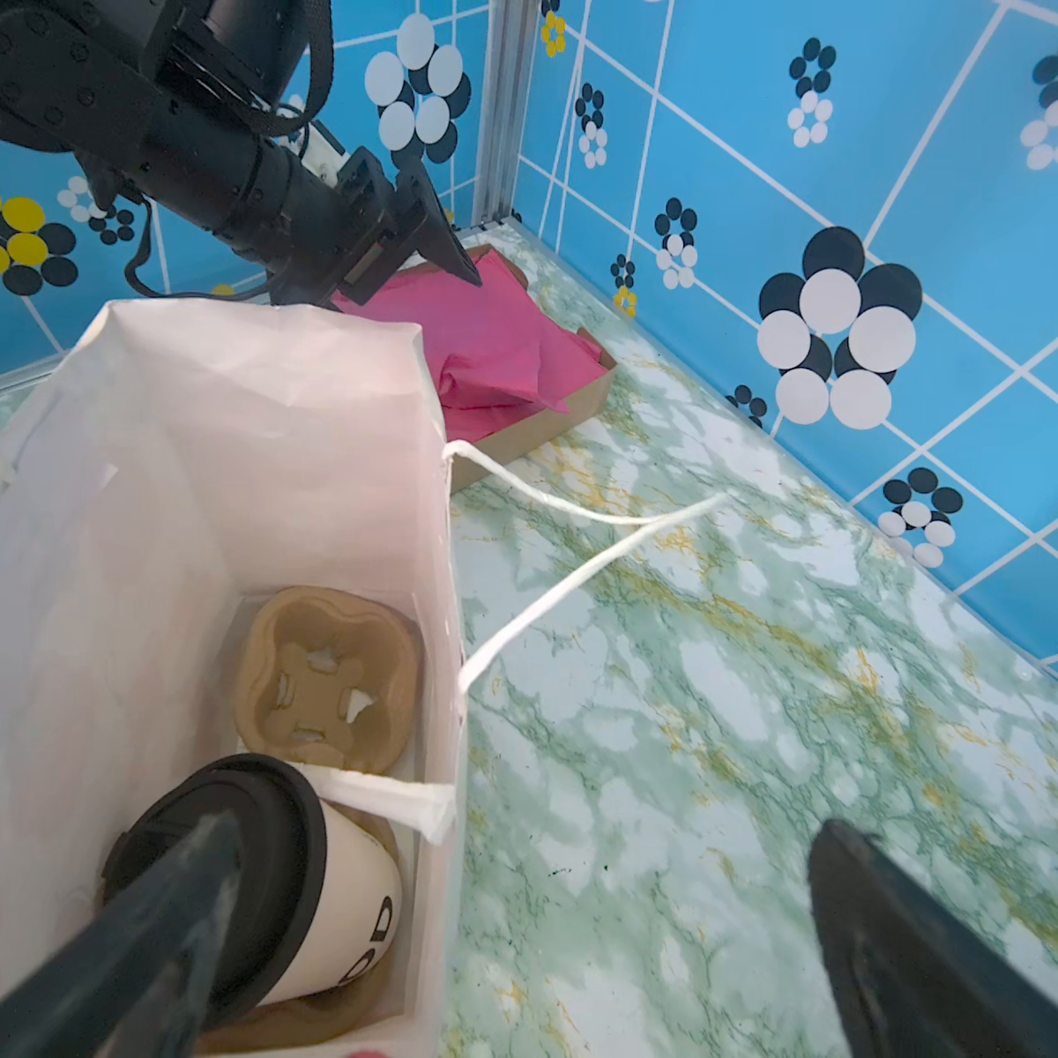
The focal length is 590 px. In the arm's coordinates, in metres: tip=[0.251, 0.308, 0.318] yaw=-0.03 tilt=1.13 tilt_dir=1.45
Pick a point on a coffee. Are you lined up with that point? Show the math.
Coffee: pixel (341, 888)
Going straight down, the gripper lands at: (419, 959)
Error right in the picture ≈ -0.040 m
Error up in the picture ≈ 0.018 m
Picture right, in the arm's axes = (cos(yaw), sin(yaw)) = (cos(-0.03), sin(-0.03)) = (1.000, -0.030)
Picture up, in the arm's axes = (-sin(yaw), cos(yaw)) = (0.030, 1.000)
Move = error right * picture right + error up * picture up = -0.040 * (1.000, -0.030) + 0.018 * (0.030, 1.000) = (-0.039, 0.019) m
Target = tip + move = (0.251, 0.308) + (-0.039, 0.019) = (0.212, 0.327) m
Length of the move = sqrt((-0.039)^2 + 0.019^2) = 0.043 m
Lined up (within 0.02 m)? 0.043 >= 0.02, so no
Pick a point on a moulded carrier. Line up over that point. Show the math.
Moulded carrier: pixel (328, 679)
Going straight down, the gripper lands at: (419, 959)
Error right in the picture ≈ -0.073 m
Error up in the picture ≈ 0.143 m
Picture right, in the arm's axes = (cos(yaw), sin(yaw)) = (cos(-0.03), sin(-0.03)) = (1.000, -0.030)
Picture up, in the arm's axes = (-sin(yaw), cos(yaw)) = (0.030, 1.000)
Move = error right * picture right + error up * picture up = -0.073 * (1.000, -0.030) + 0.143 * (0.030, 1.000) = (-0.069, 0.145) m
Target = tip + move = (0.251, 0.308) + (-0.069, 0.145) = (0.182, 0.453) m
Length of the move = sqrt((-0.069)^2 + 0.145^2) = 0.161 m
Lined up to begin with (within 0.02 m)? 0.161 >= 0.02, so no
